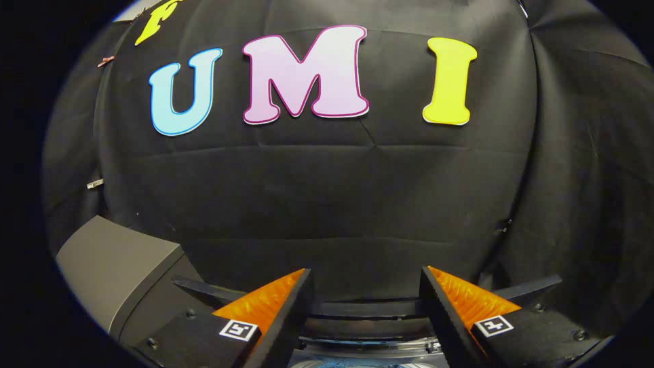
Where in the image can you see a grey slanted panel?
[114, 265]

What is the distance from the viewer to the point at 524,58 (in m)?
0.40

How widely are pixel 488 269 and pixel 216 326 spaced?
1.02 metres

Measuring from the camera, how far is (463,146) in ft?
1.86

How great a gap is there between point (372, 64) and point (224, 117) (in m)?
0.46

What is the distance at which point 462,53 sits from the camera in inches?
17.77

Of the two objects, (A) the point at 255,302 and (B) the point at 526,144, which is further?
(B) the point at 526,144

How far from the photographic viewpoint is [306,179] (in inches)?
25.87

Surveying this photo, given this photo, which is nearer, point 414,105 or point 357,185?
point 414,105

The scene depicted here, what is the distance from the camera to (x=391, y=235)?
696 mm

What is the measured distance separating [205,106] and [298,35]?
370 mm

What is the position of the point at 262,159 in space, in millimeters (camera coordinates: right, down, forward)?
(-197, -82, 648)

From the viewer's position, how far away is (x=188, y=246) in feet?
2.58

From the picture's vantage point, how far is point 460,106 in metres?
0.52

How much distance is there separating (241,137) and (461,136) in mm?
656

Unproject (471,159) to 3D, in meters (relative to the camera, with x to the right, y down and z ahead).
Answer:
(0.440, -0.092, 0.576)

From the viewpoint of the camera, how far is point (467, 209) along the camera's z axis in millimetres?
638

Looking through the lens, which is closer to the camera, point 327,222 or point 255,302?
point 255,302

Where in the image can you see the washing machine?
[361,348]
